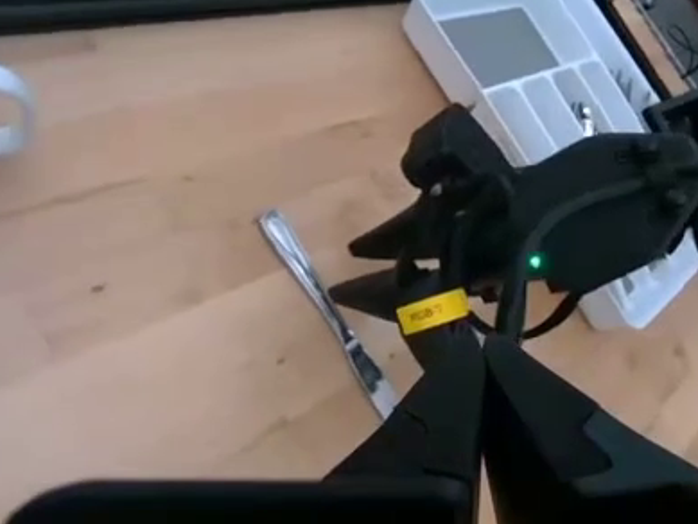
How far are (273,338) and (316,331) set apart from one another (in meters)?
0.031

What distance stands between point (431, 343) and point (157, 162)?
23.6cm

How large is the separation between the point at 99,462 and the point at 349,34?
15.85 inches

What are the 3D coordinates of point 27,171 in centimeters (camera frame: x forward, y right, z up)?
(37.5, -18.9, 5.4)

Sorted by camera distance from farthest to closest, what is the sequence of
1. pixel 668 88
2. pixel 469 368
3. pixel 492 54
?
pixel 668 88
pixel 492 54
pixel 469 368

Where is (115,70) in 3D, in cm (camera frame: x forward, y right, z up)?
(42.5, -15.9, 13.2)

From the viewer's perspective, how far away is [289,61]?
19.54 inches

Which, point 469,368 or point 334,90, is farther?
point 334,90

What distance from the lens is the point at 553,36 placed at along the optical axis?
0.684 metres

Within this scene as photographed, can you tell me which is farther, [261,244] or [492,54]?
[492,54]

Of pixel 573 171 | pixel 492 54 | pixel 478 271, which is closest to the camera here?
pixel 573 171

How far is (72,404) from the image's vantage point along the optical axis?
1.101 feet

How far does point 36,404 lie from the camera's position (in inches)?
12.94

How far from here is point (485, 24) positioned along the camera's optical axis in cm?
64.0

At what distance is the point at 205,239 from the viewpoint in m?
0.405

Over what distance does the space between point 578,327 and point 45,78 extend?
46.7 cm

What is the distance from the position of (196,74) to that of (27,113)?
0.147 m

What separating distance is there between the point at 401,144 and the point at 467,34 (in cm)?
19.0

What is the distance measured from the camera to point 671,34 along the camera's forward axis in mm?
2460

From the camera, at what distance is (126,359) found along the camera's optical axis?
0.356 meters

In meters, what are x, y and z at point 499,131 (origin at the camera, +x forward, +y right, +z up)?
(0.523, 0.139, 0.120)

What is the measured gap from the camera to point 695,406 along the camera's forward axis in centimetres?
56.1

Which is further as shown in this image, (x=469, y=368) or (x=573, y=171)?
(x=573, y=171)
